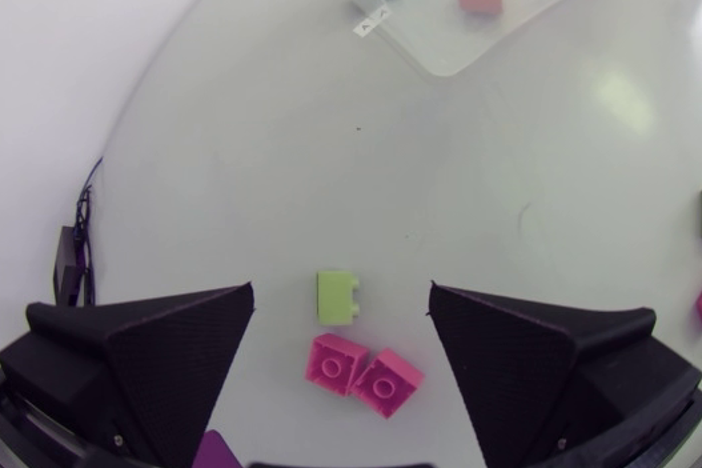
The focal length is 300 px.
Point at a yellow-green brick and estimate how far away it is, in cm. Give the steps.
Location: (339, 296)
Edges: (338, 271), (338, 326)
Size in pixels = 326 - 271 = 55 px
Real size ≈ 3.1 cm
Distance from the camera = focal length * real size / size in pixels = 300 * 3.1 / 55 = 16.9 cm
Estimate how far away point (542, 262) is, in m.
0.141
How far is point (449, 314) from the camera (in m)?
0.092
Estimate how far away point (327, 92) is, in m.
0.224
